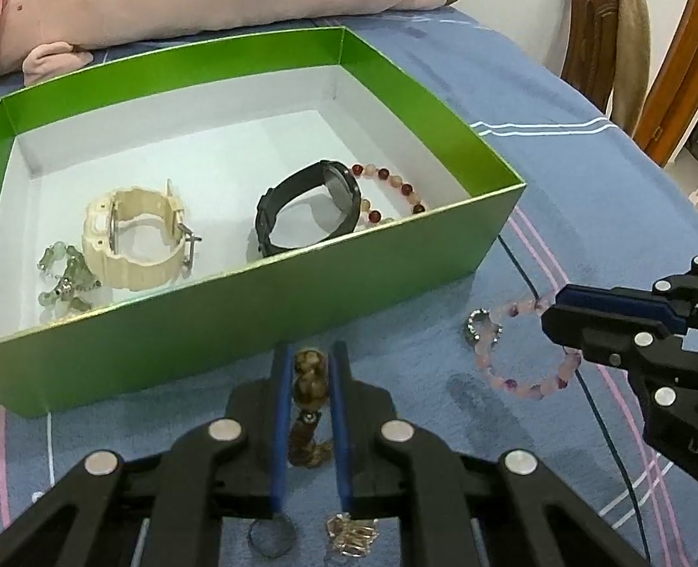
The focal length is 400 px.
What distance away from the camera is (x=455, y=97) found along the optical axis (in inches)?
14.79

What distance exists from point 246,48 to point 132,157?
4.68 inches

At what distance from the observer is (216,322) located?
152 mm

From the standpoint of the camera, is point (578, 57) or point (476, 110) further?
point (578, 57)

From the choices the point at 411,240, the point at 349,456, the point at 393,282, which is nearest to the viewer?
the point at 349,456

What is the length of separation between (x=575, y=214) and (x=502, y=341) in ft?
0.516

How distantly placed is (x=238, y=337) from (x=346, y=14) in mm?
506

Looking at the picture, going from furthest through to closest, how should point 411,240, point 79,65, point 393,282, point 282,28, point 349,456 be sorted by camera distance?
1. point 282,28
2. point 79,65
3. point 393,282
4. point 411,240
5. point 349,456

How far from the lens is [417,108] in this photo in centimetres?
24.2

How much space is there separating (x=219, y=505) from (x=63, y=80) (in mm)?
278

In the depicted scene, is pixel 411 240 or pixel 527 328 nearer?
pixel 411 240

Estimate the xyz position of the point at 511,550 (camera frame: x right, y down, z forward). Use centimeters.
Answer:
(3.1, 4.9, 5.8)

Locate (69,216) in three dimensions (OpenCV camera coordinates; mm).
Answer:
(-186, -42, 218)

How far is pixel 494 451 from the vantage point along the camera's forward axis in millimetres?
181

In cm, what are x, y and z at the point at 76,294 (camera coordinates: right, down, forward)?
(-14.6, 0.9, 18.1)

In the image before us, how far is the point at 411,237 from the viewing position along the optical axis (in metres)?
0.170

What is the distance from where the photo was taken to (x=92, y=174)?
0.242m

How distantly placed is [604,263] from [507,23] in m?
0.886

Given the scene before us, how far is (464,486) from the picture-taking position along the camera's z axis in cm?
7.3

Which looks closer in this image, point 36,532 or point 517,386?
point 36,532

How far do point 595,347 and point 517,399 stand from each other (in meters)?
0.084

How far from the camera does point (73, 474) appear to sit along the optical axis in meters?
0.059

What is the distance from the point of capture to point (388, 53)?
1.381ft
